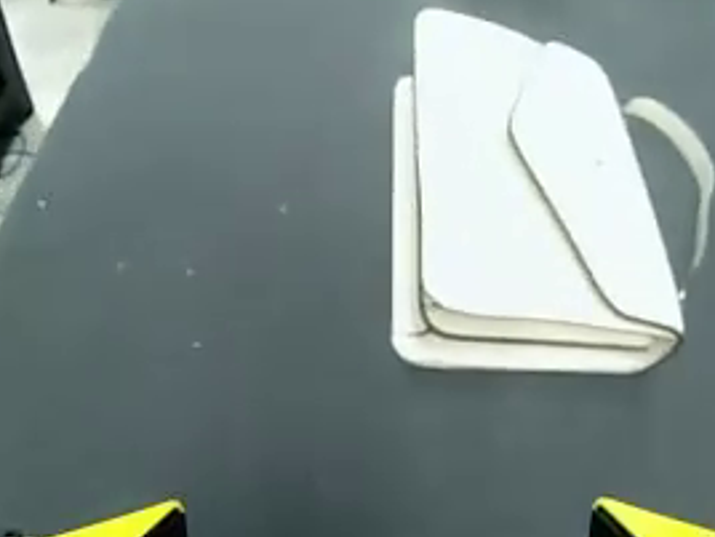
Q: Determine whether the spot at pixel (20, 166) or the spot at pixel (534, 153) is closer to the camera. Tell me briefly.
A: The spot at pixel (534, 153) is closest.
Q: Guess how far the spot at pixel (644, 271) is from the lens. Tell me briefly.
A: Roughly 23.7 centimeters from the viewpoint.
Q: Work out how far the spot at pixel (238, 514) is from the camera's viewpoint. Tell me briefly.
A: About 21.1 centimeters from the camera.
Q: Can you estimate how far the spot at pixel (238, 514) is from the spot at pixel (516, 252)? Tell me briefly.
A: 15.7 centimeters or so.
